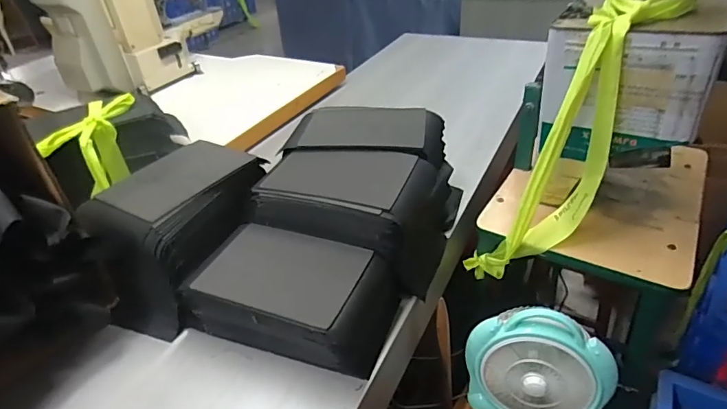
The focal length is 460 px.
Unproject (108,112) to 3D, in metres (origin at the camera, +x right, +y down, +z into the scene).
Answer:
(-0.502, -0.181, 0.905)

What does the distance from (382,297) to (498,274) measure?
268 mm

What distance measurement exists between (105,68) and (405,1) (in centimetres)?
163.8

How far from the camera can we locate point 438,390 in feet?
3.020

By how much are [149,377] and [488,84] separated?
1.141 meters

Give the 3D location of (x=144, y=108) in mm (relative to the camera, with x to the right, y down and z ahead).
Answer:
(-453, -200, 951)

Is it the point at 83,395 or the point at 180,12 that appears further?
the point at 180,12

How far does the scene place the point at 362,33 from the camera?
8.525ft

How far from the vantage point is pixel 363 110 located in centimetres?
90.4

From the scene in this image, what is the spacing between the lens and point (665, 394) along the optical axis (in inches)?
31.55

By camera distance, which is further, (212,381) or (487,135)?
(487,135)

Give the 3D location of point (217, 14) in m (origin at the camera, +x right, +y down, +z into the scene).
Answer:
(-0.518, -0.674, 1.631)

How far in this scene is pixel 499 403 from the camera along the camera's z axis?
84.1 centimetres

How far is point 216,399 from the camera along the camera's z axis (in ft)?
1.979

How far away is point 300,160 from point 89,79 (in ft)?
2.883

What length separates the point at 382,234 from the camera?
66.6cm

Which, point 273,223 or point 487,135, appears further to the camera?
point 487,135

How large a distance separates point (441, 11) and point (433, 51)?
2.922 ft

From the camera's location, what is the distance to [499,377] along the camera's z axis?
839 millimetres

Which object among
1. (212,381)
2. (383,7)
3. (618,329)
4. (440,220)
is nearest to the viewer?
(212,381)

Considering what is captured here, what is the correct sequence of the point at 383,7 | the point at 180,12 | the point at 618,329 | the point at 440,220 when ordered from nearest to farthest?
1. the point at 440,220
2. the point at 618,329
3. the point at 180,12
4. the point at 383,7

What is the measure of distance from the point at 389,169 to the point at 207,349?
38.2 cm

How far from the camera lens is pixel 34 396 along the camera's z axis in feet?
2.090
